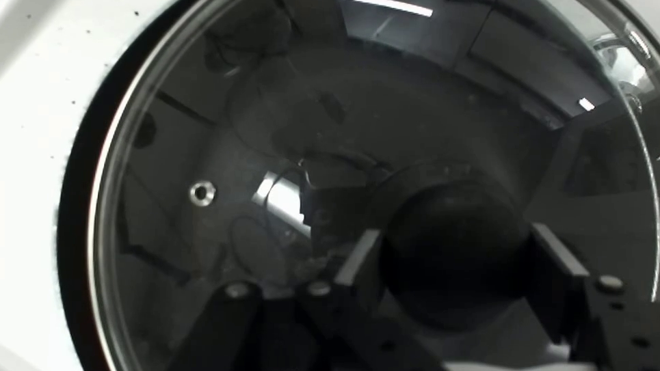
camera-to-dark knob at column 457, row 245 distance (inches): 6.3
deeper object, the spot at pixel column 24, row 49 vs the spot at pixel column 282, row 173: spot at pixel column 24, row 49
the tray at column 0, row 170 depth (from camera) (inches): 11.7
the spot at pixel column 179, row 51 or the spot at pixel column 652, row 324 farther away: spot at pixel column 179, row 51
